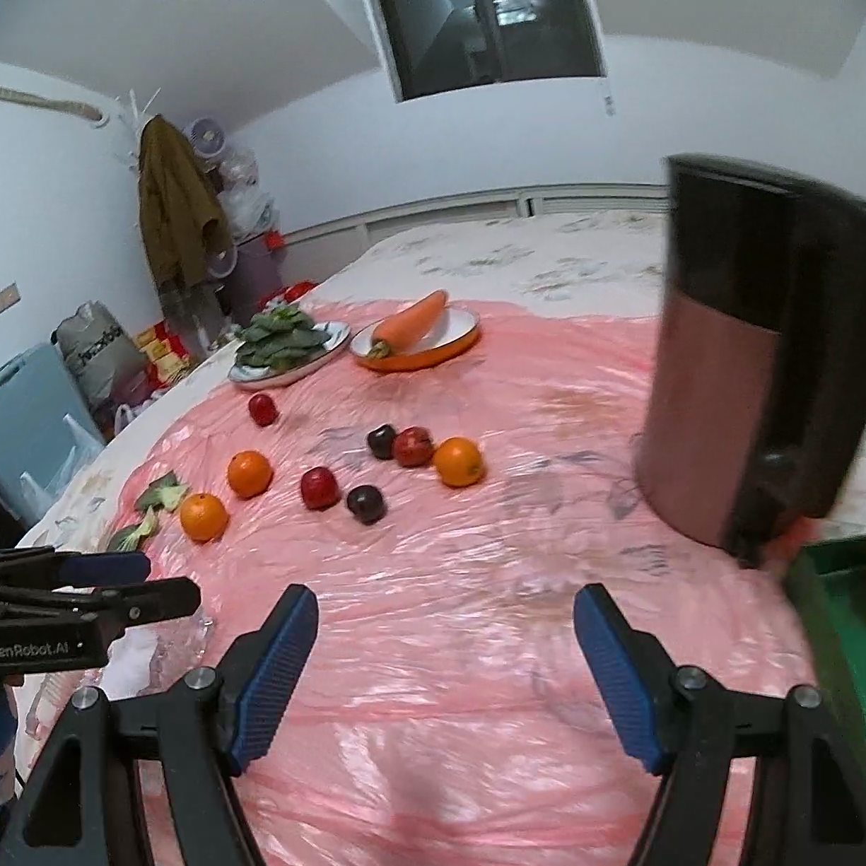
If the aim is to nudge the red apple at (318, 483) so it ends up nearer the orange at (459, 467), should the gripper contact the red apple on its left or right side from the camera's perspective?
left
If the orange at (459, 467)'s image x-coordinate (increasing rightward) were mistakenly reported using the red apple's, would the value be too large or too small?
too small
